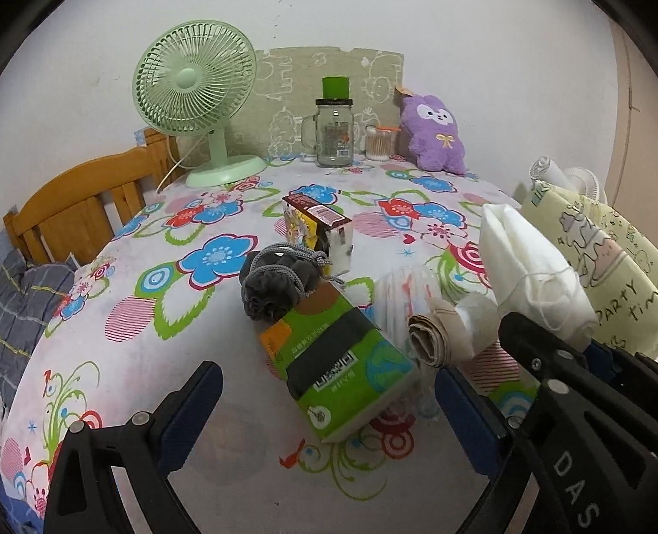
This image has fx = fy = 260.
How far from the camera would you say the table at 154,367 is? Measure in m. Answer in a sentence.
The camera sees the table at 154,367 at a depth of 0.139 meters.

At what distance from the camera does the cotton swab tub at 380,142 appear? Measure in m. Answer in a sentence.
From the lens, the cotton swab tub at 380,142 is about 0.520 meters away.

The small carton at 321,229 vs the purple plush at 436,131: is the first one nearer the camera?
yes

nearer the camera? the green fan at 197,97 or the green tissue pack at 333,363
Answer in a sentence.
Weighing the green fan at 197,97 against the green tissue pack at 333,363 for camera distance, the nearer is the green tissue pack.

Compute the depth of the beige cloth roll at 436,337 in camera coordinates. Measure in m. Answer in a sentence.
As far as I can tell, the beige cloth roll at 436,337 is 0.106 meters from the camera.

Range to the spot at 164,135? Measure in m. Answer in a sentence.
The spot at 164,135 is at a depth of 0.467 meters.

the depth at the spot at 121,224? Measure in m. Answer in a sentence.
The spot at 121,224 is at a depth of 0.593 meters.

